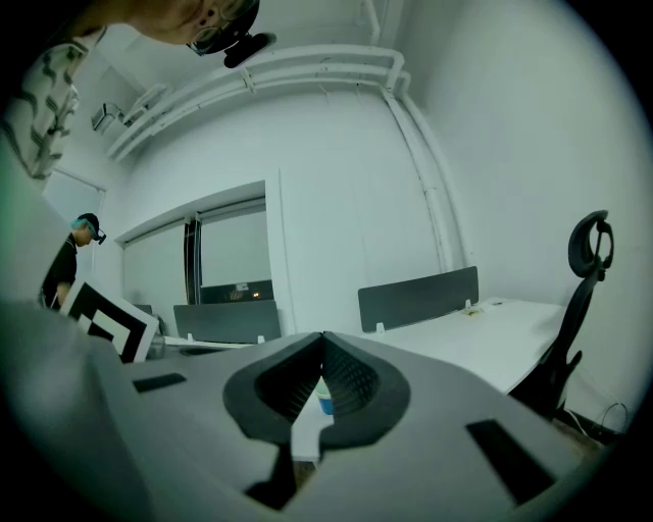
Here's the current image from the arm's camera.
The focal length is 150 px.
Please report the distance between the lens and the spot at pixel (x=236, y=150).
39.1 inches.
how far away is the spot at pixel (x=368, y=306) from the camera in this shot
29.7 inches.
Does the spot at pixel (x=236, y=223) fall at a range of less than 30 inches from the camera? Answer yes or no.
No.
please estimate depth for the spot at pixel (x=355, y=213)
36.7 inches.
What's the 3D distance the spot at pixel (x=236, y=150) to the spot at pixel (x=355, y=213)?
42.5 inches.
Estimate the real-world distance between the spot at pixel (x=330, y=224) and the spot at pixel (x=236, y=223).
29.5 inches.
